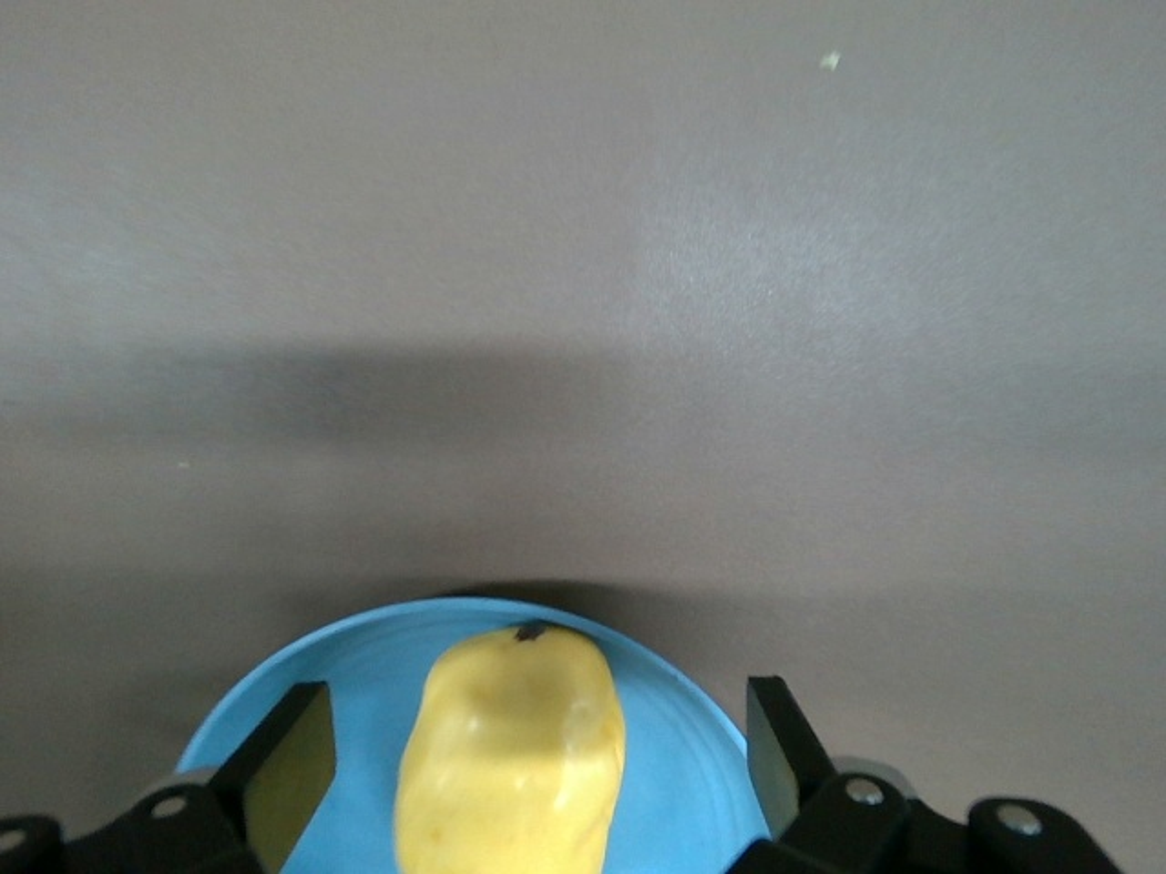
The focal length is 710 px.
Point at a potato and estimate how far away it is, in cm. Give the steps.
Location: (509, 754)
Endpoints: (407, 749), (625, 749)
Span in pixels = 625 - 407 = 218 px
Real span ≈ 5.8 cm
Depth = focal length × real span / span in pixels = 710 × 5.8 / 218 = 18.9 cm
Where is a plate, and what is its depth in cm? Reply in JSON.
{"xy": [363, 692], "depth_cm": 22.2}
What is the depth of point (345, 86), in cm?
20.5
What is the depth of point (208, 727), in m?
0.21
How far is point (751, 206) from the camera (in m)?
0.21
